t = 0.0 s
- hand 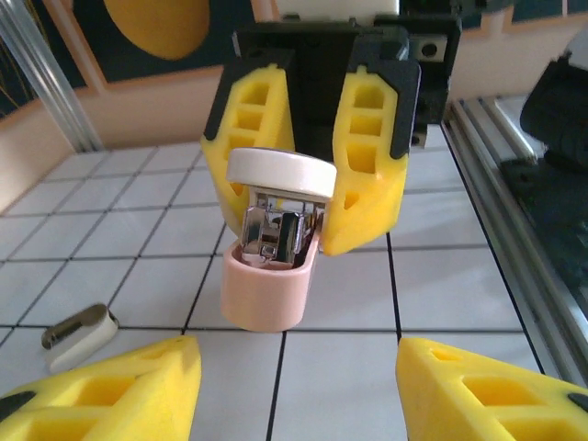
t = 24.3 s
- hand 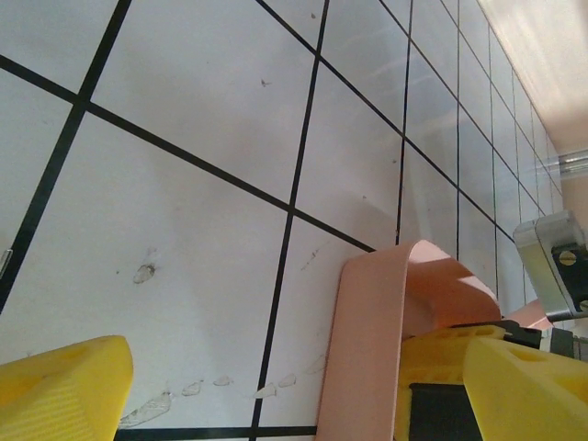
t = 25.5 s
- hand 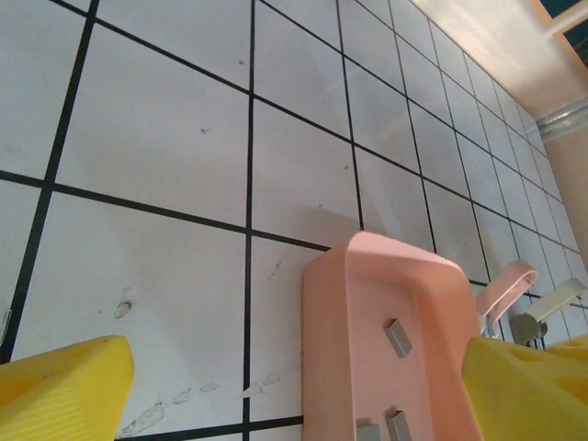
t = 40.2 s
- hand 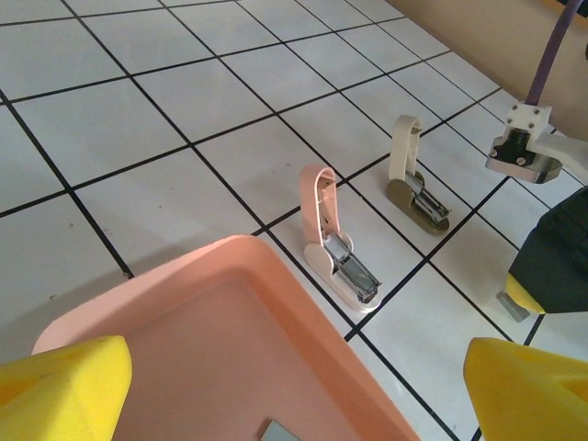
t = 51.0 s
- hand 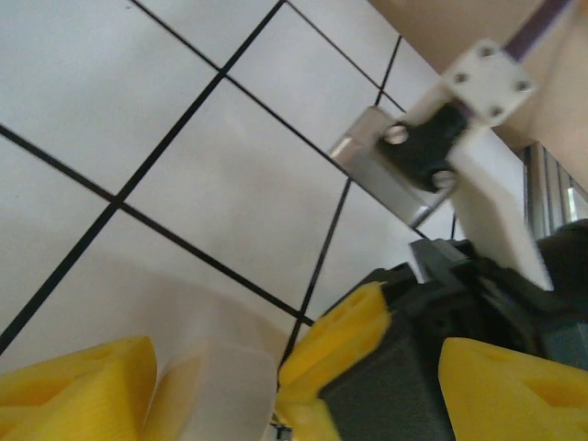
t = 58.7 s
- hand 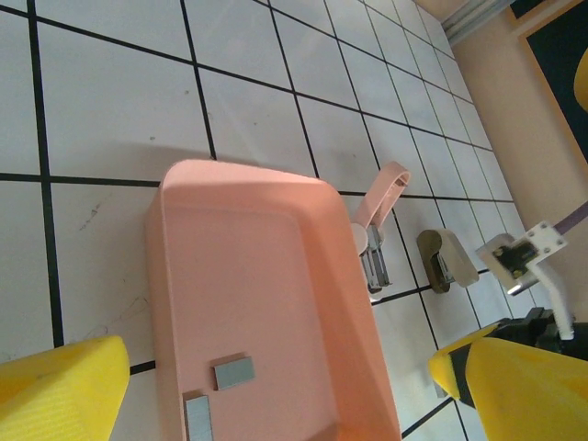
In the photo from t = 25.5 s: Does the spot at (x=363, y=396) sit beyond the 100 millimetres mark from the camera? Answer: Yes.
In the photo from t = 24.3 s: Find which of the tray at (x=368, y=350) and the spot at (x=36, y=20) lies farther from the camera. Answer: The tray at (x=368, y=350).
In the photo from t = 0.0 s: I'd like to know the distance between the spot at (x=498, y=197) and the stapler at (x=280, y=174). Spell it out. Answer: Four hundred fourteen millimetres.
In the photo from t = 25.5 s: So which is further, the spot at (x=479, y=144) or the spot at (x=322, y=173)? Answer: The spot at (x=479, y=144).
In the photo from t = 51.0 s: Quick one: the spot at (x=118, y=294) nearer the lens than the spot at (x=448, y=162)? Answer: No.
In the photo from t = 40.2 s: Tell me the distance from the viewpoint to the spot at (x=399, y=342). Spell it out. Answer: Two hundred fifty-eight millimetres.
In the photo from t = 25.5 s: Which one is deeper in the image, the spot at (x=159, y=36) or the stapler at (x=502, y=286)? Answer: The stapler at (x=502, y=286).
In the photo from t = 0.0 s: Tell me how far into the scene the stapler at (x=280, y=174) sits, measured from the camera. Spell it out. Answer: Eighty-two millimetres.
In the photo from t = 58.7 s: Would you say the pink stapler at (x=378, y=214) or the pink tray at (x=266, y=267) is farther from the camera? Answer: The pink stapler.
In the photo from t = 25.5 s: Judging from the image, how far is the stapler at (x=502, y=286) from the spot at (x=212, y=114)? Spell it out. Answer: Two hundred fifty-nine millimetres.
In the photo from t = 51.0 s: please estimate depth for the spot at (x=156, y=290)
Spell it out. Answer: One hundred forty-nine millimetres.
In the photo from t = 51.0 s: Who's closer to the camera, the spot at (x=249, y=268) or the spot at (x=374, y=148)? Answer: The spot at (x=374, y=148).
